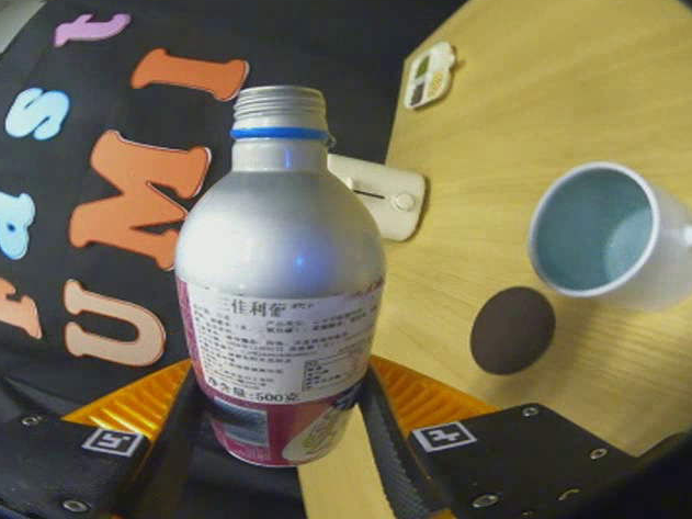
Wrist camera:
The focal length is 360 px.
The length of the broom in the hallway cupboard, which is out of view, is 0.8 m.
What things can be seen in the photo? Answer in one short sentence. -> There is a silver bottle with a label, a gripper, a pale cup, a dark round disc, colourful letters, and a couple of small pale objects on a wooden surface.
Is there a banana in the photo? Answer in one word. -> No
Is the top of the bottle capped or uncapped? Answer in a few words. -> Uncapped
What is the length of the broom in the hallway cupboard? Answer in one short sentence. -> The broom is 0.8 m long.
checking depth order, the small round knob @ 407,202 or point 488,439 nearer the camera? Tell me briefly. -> Closer: point 488,439
